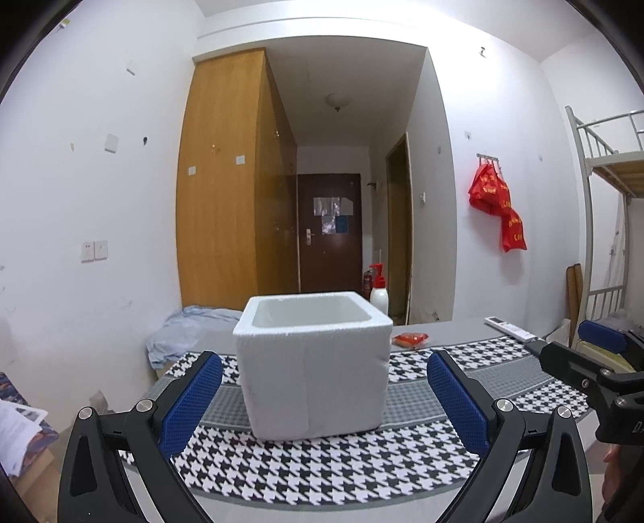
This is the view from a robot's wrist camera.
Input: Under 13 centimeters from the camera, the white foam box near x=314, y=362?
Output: Nope
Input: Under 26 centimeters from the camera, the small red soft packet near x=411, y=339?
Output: Nope
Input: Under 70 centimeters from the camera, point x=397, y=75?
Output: Nope
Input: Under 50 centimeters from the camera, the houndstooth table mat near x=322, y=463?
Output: Yep
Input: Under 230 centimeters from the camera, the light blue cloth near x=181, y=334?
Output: Yep
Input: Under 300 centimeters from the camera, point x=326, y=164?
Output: Nope
